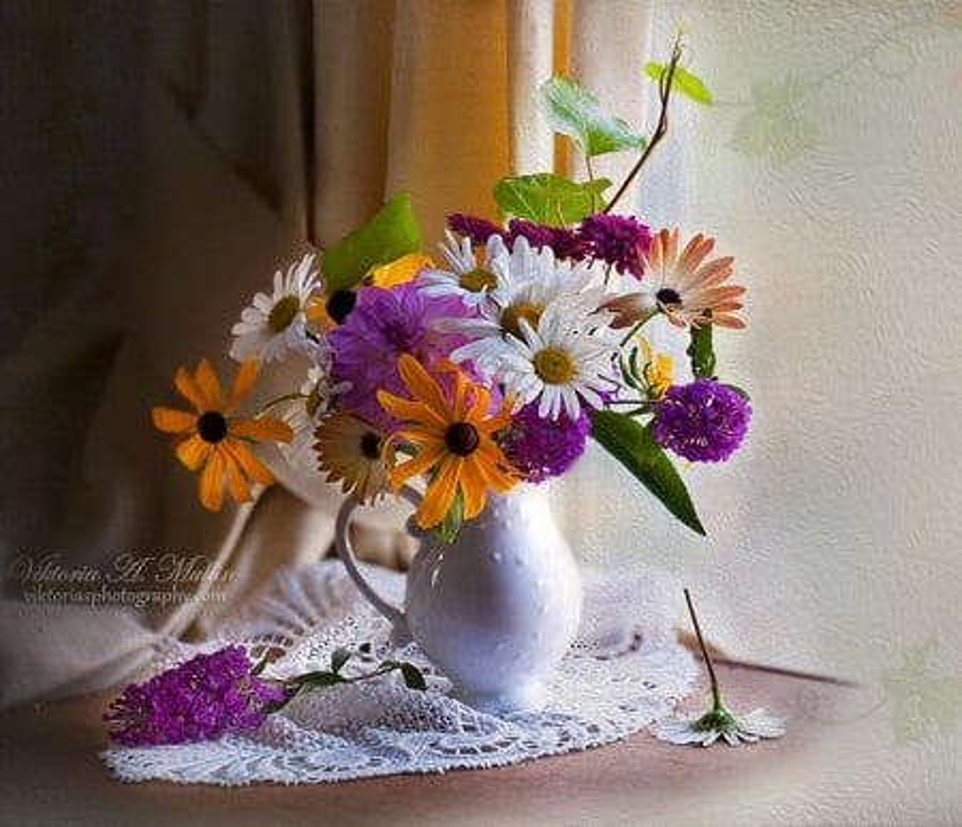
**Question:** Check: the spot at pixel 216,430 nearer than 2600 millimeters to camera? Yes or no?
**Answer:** yes

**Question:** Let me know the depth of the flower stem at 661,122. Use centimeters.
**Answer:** 142.4 centimeters

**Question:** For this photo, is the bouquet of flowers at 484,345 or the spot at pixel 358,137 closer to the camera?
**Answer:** the bouquet of flowers at 484,345

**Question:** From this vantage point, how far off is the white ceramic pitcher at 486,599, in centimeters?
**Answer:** 141.1 centimeters

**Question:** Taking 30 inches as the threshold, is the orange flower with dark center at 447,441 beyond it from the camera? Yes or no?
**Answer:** yes

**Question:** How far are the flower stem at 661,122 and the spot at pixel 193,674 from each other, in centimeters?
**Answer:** 43.8 centimeters

